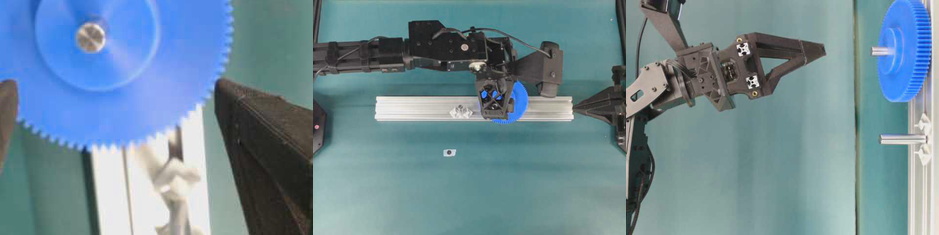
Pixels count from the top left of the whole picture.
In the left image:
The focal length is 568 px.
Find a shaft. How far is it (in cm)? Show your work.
Position in the image: (90, 37)
Edges: (91, 22), (91, 52)
Apparent size = 52 − 22 = 30 px
Actual size ≈ 1.2 cm
Distance = focal length × actual size / apparent size = 568 × 1.2 / 30 = 22.7 cm
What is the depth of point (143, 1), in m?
0.250
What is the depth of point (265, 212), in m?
0.130
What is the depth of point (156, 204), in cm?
30.1
